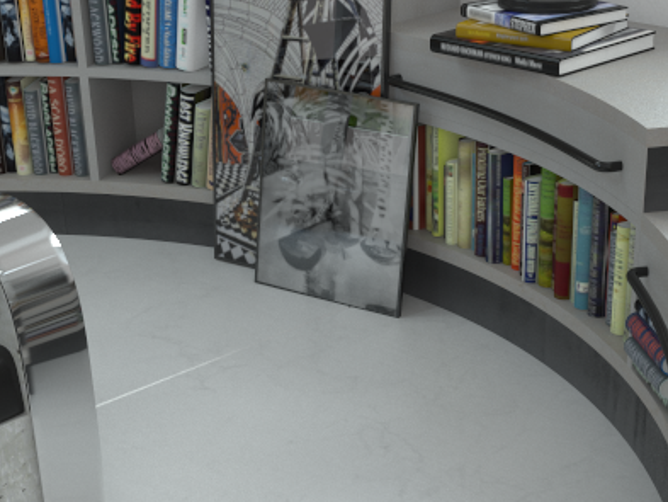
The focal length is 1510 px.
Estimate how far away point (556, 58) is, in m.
3.547
